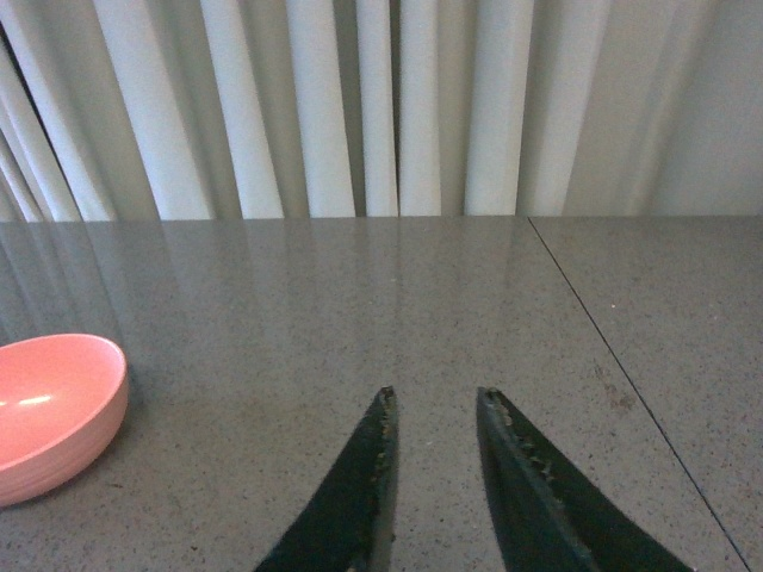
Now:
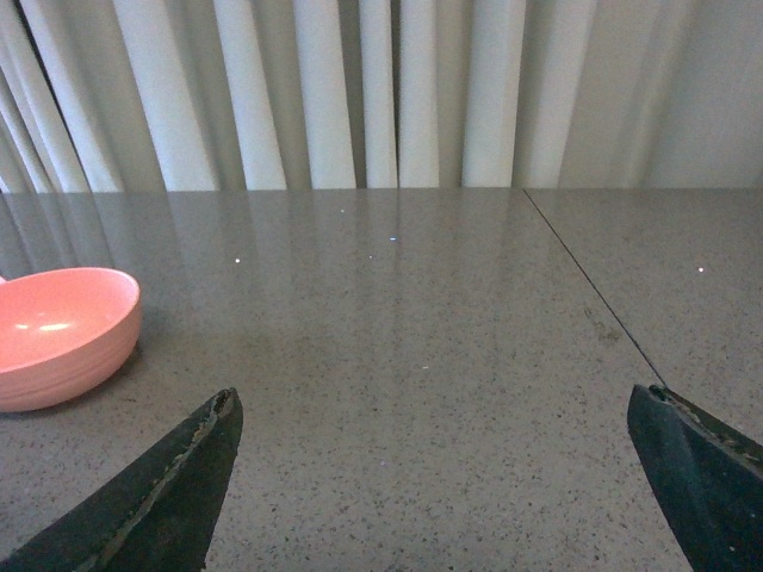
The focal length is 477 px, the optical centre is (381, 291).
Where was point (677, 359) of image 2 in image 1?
[695, 432]
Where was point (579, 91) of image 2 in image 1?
[587, 116]
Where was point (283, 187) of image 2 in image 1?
[280, 215]
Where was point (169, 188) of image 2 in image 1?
[163, 217]
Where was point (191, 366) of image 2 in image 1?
[182, 441]
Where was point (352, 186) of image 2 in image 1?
[351, 214]
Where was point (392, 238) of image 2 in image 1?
[393, 279]
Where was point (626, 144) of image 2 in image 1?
[634, 170]
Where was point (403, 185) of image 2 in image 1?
[404, 213]
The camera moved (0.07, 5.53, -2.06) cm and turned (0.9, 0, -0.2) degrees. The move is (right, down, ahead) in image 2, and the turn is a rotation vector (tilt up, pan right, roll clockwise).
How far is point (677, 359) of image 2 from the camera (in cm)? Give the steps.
In image 1: (695, 432)
Lens distortion: small
Corrected for the turn = (695, 432) rotated by (-0.9, 0, 0.2) degrees = (696, 441)
Disparity in y = 441 - 359 = 82 px
Pixels from centre = 441 - 291 = 150 px
Depth = (focal length × move down - pixels from centre × move ahead) / disparity = (477 × 5.53 - 150 × (-2.06)) / 82 = (2637.81 - (-309)) / 82 = 2946.81 / 82 = 35.9 cm
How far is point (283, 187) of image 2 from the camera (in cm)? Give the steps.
In image 1: (280, 215)
Lens distortion: small
Corrected for the turn = (280, 215) rotated by (-0.9, 0, 0.2) degrees = (280, 222)
Disparity in y = 222 - 187 = 35 px
Pixels from centre = 222 - 291 = -69 px
Depth = (focal length × move down - pixels from centre × move ahead) / disparity = (477 × 5.53 - (-69) × (-2.06)) / 35 = (2637.81 - 142.14) / 35 = 2495.67 / 35 = 71.3 cm
